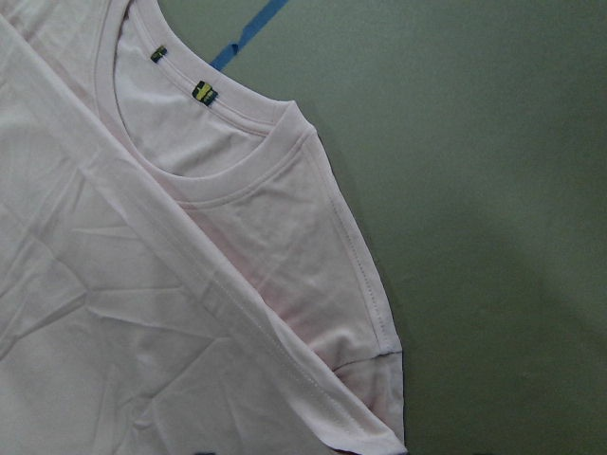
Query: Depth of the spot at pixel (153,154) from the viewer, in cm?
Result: 29.8 centimetres.
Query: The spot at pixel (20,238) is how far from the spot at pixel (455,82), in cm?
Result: 32.2 centimetres.
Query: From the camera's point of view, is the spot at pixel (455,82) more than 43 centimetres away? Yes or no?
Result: No.
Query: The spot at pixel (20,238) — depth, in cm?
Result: 32.9 centimetres.
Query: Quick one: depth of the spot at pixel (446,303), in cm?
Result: 22.7 centimetres.
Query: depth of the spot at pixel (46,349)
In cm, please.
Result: 30.9 centimetres.
